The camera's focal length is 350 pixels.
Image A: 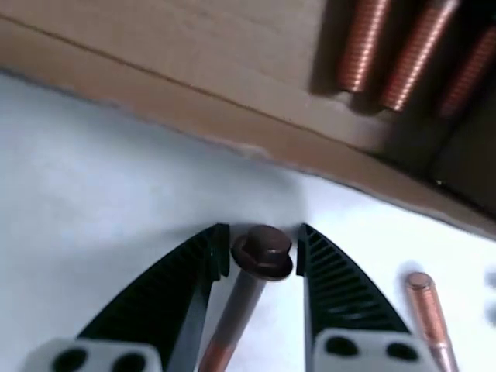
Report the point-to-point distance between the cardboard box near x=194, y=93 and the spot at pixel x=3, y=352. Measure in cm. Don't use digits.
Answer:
thirteen centimetres
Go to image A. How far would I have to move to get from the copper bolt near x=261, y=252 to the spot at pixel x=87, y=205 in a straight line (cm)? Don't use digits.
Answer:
six centimetres
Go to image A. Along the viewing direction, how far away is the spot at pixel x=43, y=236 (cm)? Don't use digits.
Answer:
thirteen centimetres
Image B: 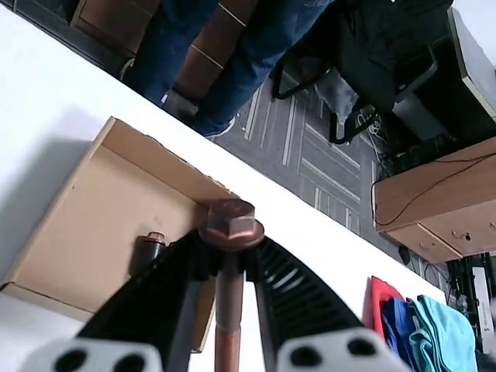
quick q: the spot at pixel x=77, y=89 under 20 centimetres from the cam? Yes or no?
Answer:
no
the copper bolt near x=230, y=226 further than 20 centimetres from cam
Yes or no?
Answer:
no
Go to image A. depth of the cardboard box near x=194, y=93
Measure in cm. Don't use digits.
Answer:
ten centimetres
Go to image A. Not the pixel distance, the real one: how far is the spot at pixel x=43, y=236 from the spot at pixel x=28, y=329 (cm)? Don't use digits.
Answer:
four centimetres
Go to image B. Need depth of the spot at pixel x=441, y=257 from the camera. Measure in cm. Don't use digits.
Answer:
two hundred thirty-eight centimetres
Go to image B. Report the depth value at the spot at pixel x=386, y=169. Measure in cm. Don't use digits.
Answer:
two hundred fifty-two centimetres
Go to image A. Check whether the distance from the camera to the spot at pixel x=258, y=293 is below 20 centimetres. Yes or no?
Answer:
yes
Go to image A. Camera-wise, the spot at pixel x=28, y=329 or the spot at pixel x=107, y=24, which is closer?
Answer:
the spot at pixel x=107, y=24
